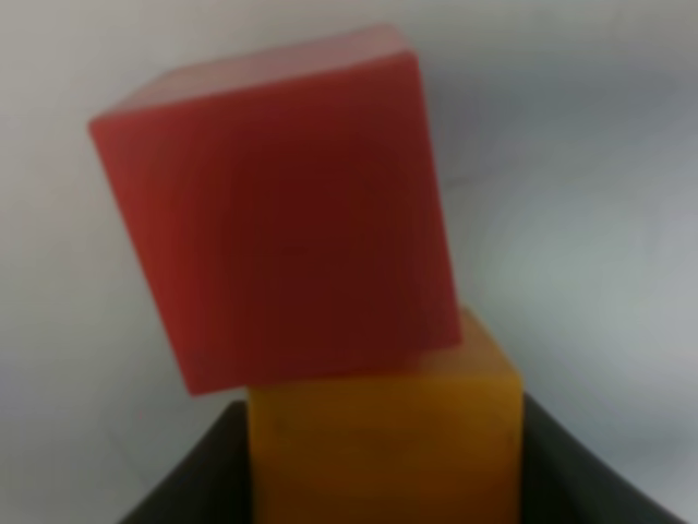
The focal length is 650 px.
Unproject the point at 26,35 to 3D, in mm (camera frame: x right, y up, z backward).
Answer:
(-53, 38, -110)

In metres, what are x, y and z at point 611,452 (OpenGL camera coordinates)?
(0.061, -0.043, -0.153)

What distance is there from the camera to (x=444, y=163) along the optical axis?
12.2 centimetres

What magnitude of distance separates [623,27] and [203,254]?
0.082 metres

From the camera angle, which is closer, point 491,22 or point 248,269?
point 248,269

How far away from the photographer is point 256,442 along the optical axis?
0.101 metres

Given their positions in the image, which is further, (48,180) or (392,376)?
(48,180)

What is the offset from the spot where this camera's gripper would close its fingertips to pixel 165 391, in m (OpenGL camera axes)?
(-0.043, 0.004, -0.021)

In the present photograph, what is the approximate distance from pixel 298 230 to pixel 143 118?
2.3cm

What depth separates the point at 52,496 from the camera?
0.089 meters

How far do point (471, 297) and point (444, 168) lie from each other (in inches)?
1.12

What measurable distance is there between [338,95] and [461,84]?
0.045m

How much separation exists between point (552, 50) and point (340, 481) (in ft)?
0.264

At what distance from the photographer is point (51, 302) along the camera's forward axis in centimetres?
13.1

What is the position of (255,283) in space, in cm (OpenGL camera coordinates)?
(-1.2, -0.2, -8.8)

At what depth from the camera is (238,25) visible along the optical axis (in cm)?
11.0

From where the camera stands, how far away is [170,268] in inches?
3.43

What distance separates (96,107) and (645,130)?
98 mm

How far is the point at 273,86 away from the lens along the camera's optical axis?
78 mm

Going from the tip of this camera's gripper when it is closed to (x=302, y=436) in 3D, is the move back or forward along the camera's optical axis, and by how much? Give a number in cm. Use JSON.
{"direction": "back", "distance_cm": 1.9}

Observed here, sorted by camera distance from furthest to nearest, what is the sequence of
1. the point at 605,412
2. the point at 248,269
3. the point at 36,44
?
1. the point at 605,412
2. the point at 36,44
3. the point at 248,269

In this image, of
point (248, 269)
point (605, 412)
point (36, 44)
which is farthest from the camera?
point (605, 412)

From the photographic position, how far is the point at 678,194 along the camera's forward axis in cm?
12.7

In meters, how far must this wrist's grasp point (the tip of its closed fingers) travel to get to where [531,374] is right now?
0.043

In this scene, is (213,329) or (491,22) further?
(491,22)

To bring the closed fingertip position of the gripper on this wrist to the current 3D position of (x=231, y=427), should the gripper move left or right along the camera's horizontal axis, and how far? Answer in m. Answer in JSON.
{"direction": "left", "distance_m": 0.024}

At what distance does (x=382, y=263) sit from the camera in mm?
88
